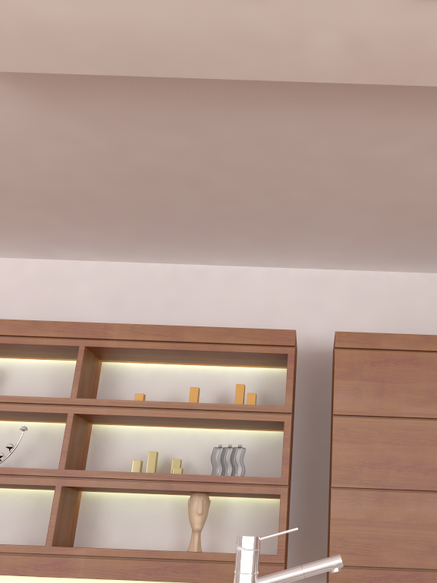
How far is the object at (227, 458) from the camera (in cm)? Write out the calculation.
Opposite edges: (229, 445), (228, 475)
Real size ≈ 15.2 cm
Size in pixels = √((229 − 228)² + (475 − 445)²) = 30 px
Focal length ≈ 670 px
Distance from the camera = focal length × real size ÷ size in pixels = 670 × 15.2 ÷ 30 = 339.5 cm
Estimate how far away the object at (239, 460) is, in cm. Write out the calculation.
Opposite edges: (239, 444), (238, 476)
Real size ≈ 15.7 cm
Size in pixels = √((239 − 238)² + (476 − 444)²) = 32 px
Distance from the camera = focal length × real size ÷ size in pixels = 670 × 15.7 ÷ 32 = 328.7 cm
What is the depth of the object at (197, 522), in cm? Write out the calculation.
Opposite edges: (199, 493), (198, 552)
Real size ≈ 28.3 cm
Size in pixels = √((199 − 198)² + (552 − 493)²) = 59 px
Distance from the camera = focal length × real size ÷ size in pixels = 670 × 28.3 ÷ 59 = 321.4 cm
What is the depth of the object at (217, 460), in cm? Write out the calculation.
Opposite edges: (218, 445), (217, 475)
Real size ≈ 15.1 cm
Size in pixels = √((218 − 217)² + (475 − 445)²) = 30 px
Distance from the camera = focal length × real size ÷ size in pixels = 670 × 15.1 ÷ 30 = 337.2 cm
